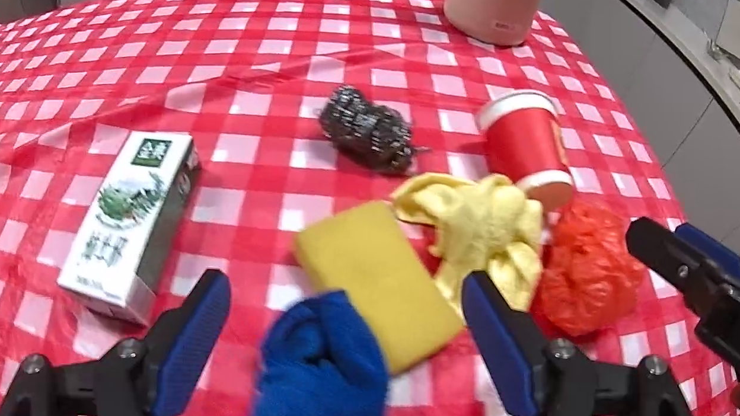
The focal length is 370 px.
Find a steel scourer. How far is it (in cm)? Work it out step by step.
Location: (365, 131)
Opposite edges: (322, 107), (413, 156)
Size in the image = sqrt((413 - 322)**2 + (156 - 107)**2) = 103 px
Real size ~ 7.5 cm
Depth = focal length * real size / size in the image = 370 * 7.5 / 103 = 26.9 cm
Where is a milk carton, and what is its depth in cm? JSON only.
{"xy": [134, 226], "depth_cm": 18.6}
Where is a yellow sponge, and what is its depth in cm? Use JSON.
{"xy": [377, 280], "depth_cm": 19.4}
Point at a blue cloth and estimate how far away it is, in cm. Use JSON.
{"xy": [324, 404], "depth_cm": 13.7}
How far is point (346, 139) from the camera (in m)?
0.26
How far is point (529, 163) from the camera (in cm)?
23.0
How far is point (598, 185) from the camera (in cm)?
28.2
